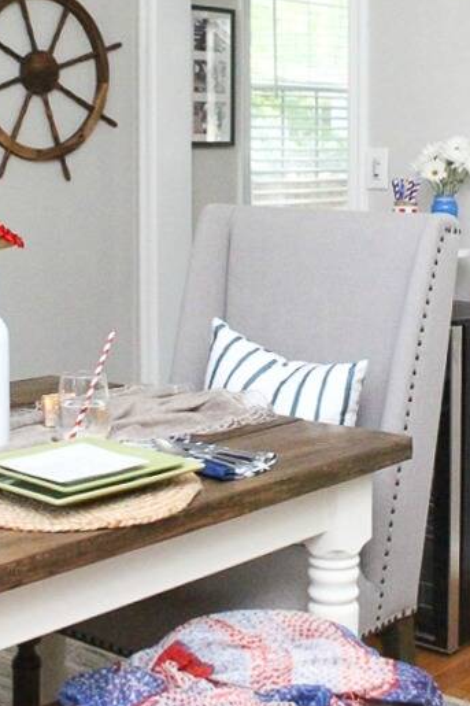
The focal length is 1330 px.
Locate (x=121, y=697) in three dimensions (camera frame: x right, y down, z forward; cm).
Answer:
(-14, 43, 166)

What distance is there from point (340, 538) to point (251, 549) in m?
0.22

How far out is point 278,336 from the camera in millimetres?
2701

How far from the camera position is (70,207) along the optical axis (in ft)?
15.0

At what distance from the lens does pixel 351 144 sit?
409 centimetres

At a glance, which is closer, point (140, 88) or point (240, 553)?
point (240, 553)

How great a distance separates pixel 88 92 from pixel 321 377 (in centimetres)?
246

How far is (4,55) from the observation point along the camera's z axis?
4.31 metres

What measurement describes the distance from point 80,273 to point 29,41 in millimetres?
798

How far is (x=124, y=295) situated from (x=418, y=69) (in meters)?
1.42

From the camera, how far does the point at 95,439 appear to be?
77.0 inches

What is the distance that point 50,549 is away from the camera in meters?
1.52

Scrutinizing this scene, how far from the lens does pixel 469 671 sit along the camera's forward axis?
3.23 metres

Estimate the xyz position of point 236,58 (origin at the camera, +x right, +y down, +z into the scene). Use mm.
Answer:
(5, -1159, 5276)

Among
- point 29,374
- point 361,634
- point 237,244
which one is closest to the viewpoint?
point 361,634

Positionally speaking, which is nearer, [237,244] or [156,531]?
[156,531]

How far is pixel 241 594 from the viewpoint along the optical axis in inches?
92.2

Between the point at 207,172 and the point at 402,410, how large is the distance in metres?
2.92

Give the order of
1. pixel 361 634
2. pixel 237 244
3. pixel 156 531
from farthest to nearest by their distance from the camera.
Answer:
pixel 237 244 → pixel 361 634 → pixel 156 531

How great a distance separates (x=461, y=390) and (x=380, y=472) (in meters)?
0.94

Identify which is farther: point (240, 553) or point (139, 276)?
point (139, 276)

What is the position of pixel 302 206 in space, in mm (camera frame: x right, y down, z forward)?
(287, -627, 5733)

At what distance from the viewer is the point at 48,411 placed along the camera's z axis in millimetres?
2161
